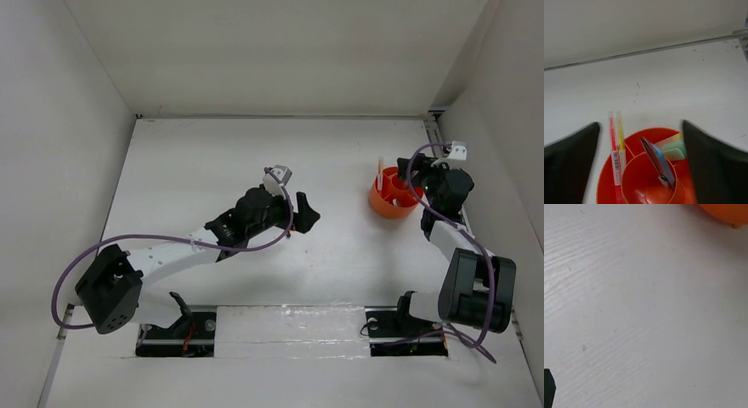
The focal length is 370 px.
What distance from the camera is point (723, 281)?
40.2 centimetres

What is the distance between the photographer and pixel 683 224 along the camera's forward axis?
403 mm

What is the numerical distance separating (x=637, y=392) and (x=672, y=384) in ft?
0.115

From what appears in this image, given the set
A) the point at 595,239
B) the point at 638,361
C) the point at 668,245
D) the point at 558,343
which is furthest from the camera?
the point at 668,245

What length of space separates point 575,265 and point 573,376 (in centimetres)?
9.7

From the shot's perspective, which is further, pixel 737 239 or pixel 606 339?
pixel 737 239

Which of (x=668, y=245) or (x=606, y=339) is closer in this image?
(x=606, y=339)

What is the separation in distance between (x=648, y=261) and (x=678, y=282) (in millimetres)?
37

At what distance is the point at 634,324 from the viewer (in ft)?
1.112

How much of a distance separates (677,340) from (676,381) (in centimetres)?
3.9

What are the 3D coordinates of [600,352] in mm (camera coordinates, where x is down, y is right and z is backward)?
(40, -38, -316)

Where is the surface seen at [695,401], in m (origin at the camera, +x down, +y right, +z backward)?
(0.090, 0.047, -0.340)

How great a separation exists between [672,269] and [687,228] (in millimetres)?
57

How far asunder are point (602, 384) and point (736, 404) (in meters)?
0.140

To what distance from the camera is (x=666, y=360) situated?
1.117 ft

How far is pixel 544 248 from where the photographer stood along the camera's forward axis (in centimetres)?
32.7

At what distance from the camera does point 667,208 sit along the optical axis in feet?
1.317

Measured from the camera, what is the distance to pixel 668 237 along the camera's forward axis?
38.9cm

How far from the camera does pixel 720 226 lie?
0.427 m

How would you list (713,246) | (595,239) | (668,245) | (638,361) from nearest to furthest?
(638,361) < (595,239) < (668,245) < (713,246)

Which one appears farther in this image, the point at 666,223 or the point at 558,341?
the point at 666,223

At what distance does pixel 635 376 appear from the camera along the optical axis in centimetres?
32.3

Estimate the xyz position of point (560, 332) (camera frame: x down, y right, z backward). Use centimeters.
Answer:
(2.2, -6.9, -30.8)
